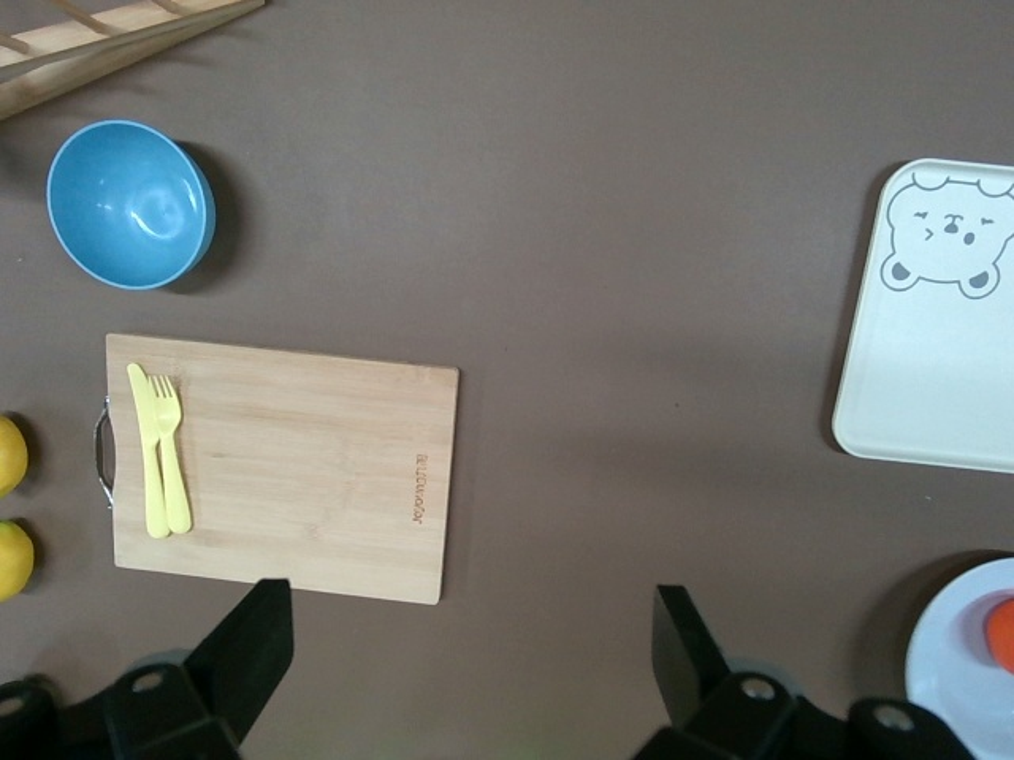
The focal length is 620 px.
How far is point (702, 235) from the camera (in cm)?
54.3
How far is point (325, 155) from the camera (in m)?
0.540
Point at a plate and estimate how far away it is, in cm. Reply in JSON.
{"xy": [927, 379], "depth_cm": 55.8}
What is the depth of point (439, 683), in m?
0.640
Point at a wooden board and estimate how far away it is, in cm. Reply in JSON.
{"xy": [314, 458], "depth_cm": 58.1}
